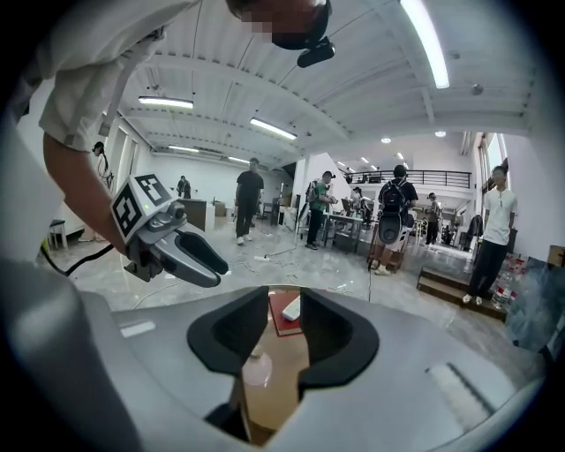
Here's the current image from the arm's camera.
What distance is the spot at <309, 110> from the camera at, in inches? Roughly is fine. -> 82 in
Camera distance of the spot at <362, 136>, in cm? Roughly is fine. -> 253 cm
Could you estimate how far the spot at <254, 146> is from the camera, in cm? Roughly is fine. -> 453 cm
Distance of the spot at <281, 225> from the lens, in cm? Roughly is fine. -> 466 cm
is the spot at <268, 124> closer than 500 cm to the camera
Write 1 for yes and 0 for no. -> 1
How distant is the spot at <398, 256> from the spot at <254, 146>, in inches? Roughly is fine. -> 210 in
